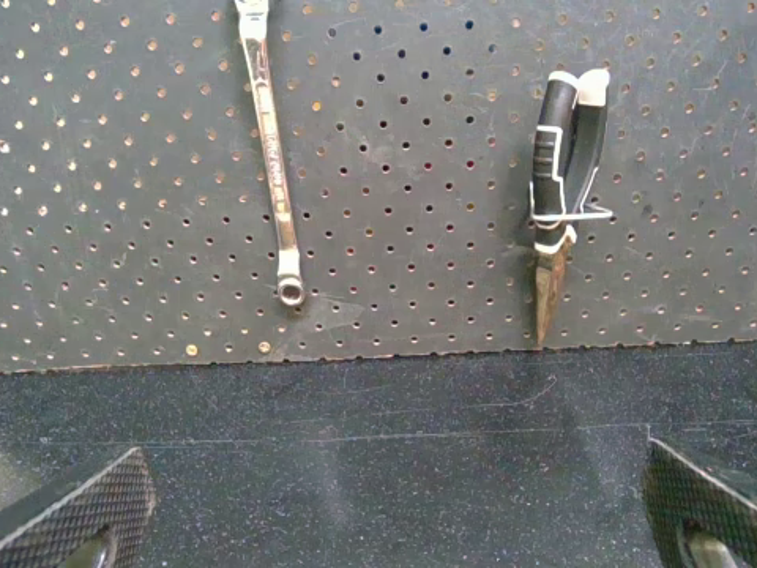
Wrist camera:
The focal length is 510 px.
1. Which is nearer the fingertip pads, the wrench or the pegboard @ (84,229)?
the wrench
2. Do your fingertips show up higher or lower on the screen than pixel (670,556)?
higher
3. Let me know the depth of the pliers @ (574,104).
0.286 m
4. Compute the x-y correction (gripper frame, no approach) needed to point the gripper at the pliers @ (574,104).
right 0.092 m, up 0.037 m
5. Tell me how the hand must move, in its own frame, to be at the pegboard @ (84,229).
left 0.210 m, down 0.041 m, forward 0.228 m
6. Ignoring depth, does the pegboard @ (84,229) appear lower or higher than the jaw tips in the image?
higher
